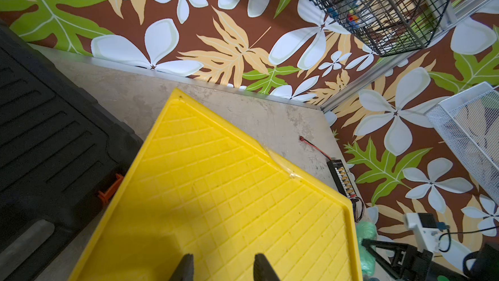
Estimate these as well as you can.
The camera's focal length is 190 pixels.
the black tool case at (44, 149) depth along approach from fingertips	122 mm
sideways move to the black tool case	Left by 194 mm
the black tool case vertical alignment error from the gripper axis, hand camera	Up by 4 mm
